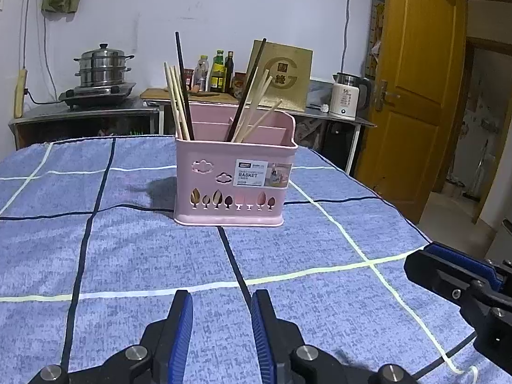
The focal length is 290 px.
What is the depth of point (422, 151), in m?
1.562
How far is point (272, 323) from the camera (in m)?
0.095
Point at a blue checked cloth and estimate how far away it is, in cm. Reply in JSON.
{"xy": [314, 277], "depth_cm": 29.3}
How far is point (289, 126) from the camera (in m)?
0.357
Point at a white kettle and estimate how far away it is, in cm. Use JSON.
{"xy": [345, 95], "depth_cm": 123.8}
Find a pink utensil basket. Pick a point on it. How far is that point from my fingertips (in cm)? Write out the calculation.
Where the fingertips would meet: at (224, 298), depth ≈ 13.1 cm
Pink utensil basket: at (226, 183), depth ≈ 34.4 cm
Forward = object depth - fingertip depth = 34.4 - 13.1 = 21.3 cm
Right of the fingertips ≈ 0.2 cm
Down from the fingertips ≈ -8.4 cm
Total distance = sqrt(forward^2 + right^2 + down^2) = sqrt(21.3^2 + 0.2^2 + (-8.4)^2) = 22.9 cm
